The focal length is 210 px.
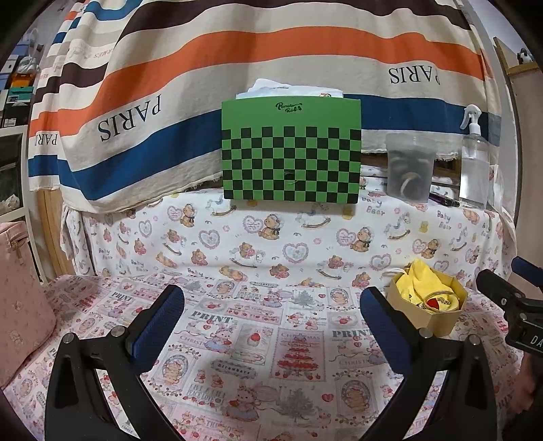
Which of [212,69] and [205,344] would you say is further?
[212,69]

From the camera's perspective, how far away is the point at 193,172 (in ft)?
1.030

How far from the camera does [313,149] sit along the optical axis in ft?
0.755

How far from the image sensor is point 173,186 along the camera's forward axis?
12.23 inches

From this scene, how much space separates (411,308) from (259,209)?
24.1 cm

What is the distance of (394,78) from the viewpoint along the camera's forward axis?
10.65 inches

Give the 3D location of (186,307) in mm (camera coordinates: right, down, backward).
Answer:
(-113, 110, -250)

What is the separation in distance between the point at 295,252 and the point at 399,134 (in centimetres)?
24.2

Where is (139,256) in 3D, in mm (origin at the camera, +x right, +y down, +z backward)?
(-252, 57, -344)

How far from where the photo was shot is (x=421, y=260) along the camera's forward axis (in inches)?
10.17

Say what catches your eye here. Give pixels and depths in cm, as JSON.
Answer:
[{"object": "box", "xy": [427, 314], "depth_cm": 17.5}]

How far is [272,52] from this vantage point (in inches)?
10.81

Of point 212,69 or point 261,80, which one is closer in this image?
point 212,69

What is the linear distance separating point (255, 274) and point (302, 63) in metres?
0.370

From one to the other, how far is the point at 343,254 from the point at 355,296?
0.068 metres

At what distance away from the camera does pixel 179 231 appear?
0.321 m

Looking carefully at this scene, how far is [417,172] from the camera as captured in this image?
253mm

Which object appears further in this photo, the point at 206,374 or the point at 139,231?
the point at 139,231
